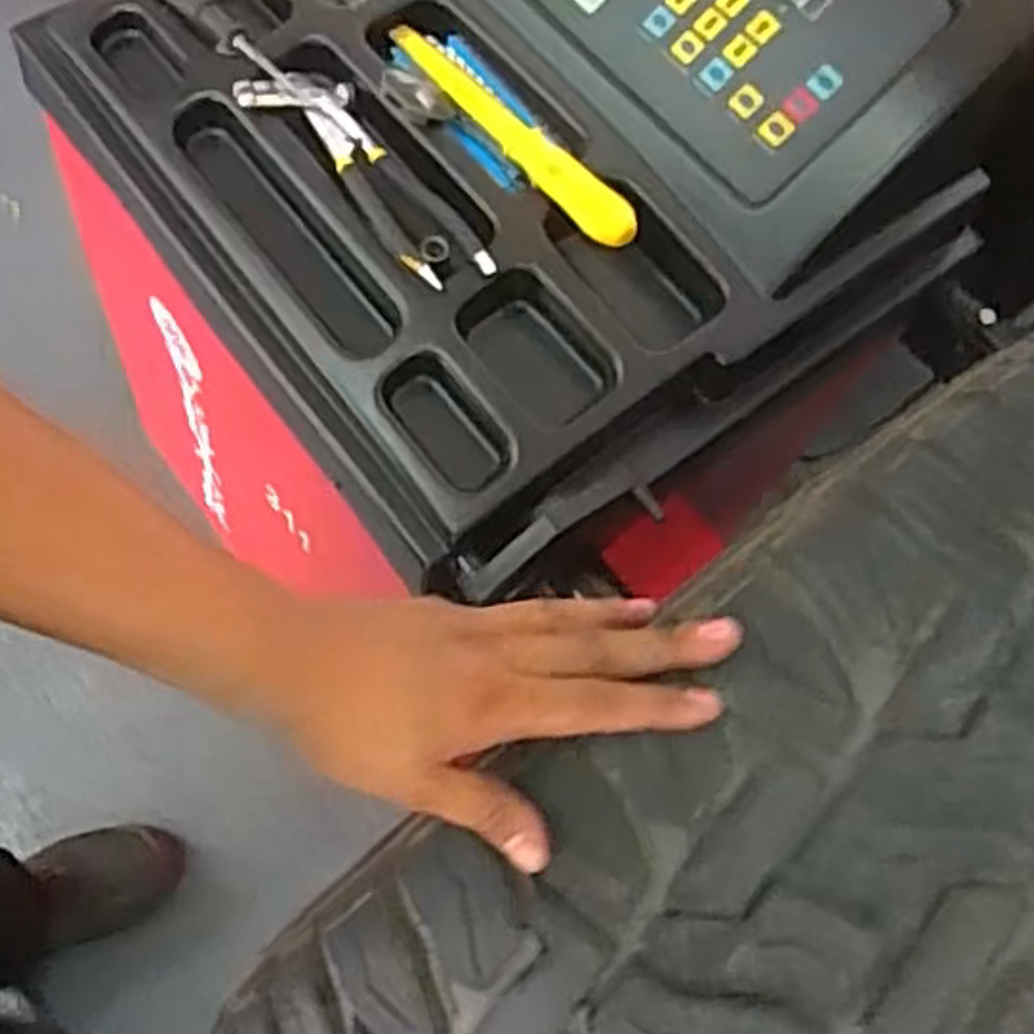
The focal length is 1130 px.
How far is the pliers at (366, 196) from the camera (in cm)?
79.6
